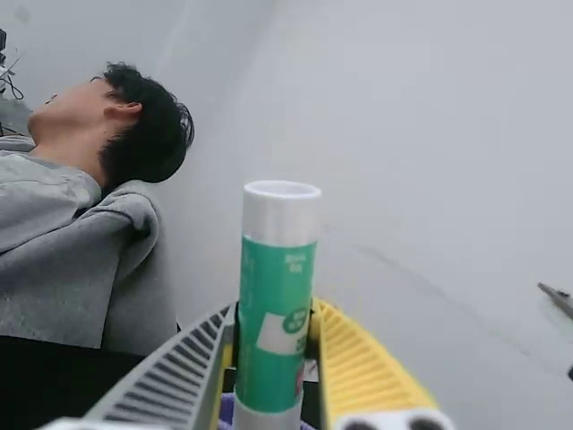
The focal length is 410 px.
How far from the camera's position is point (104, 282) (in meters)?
0.50

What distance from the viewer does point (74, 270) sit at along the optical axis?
46.9 cm

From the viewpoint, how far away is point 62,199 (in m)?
0.48

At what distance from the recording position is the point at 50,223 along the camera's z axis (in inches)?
18.28

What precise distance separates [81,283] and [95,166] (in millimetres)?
194

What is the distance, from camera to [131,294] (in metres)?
0.55

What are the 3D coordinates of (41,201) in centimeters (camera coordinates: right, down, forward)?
(-26.4, -1.2, 45.7)

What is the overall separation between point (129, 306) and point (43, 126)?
290 mm

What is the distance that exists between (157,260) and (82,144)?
0.20 m

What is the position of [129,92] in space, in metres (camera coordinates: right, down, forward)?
(-0.231, -0.185, 0.636)

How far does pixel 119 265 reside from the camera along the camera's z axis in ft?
1.73

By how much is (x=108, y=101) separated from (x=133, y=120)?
0.146ft

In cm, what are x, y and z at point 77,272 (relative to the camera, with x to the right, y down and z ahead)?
(-23.1, 7.1, 47.1)

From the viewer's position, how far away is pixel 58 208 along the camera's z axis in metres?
0.48

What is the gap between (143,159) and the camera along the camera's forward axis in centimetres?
64.6

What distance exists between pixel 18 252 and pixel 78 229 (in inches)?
2.41

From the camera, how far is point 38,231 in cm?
45.1

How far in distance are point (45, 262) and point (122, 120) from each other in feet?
0.87
